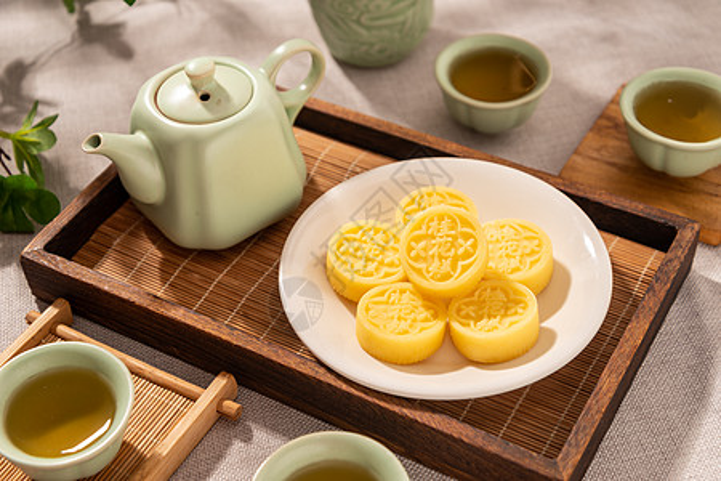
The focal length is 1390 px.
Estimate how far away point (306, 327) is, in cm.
75.3
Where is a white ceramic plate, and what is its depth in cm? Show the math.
Pixel: (446, 364)
Opposite edges: (279, 281), (609, 274)
Apparent size = √((609 − 279)² + (281 − 274)²) = 330 px
True size ≈ 18.5 cm
Depth = focal length × true size ÷ apparent size = 1390 × 18.5 ÷ 330 = 77.9 cm
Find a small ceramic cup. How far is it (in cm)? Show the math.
Pixel: (487, 108)
Opposite edges: (439, 84), (550, 82)
Apparent size = √((550 − 439)² + (84 − 82)²) = 111 px
True size ≈ 7.2 cm
Depth = focal length × true size ÷ apparent size = 1390 × 7.2 ÷ 111 = 90.2 cm
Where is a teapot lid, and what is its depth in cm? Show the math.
Pixel: (204, 92)
Opposite edges: (156, 100), (252, 85)
Apparent size = √((252 − 156)² + (100 − 85)²) = 97 px
True size ≈ 5.4 cm
Depth = focal length × true size ÷ apparent size = 1390 × 5.4 ÷ 97 = 77.4 cm
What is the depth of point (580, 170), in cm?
90.0
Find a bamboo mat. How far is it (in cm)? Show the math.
Pixel: (266, 321)
Opposite edges: (93, 234), (603, 364)
Apparent size = √((603 − 93)² + (364 − 234)²) = 526 px
True size ≈ 30.5 cm
Depth = focal length × true size ÷ apparent size = 1390 × 30.5 ÷ 526 = 80.6 cm
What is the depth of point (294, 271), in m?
0.782
